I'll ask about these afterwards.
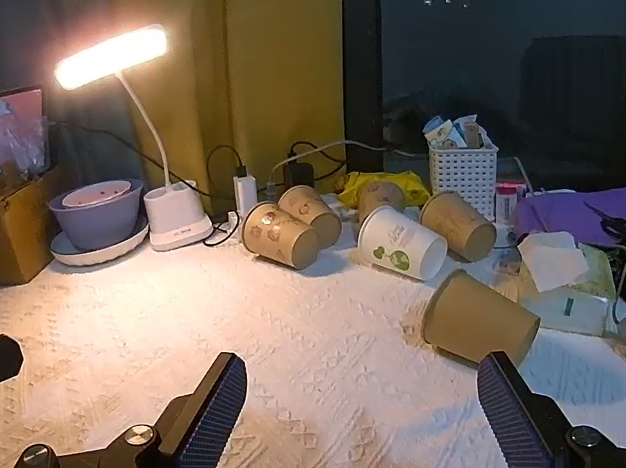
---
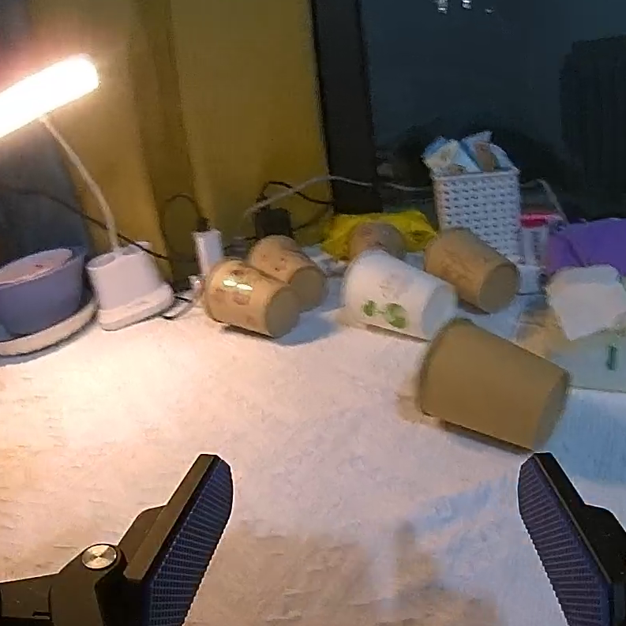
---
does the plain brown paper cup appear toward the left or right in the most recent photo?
right
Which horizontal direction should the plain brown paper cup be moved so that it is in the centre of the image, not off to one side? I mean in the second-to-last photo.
left
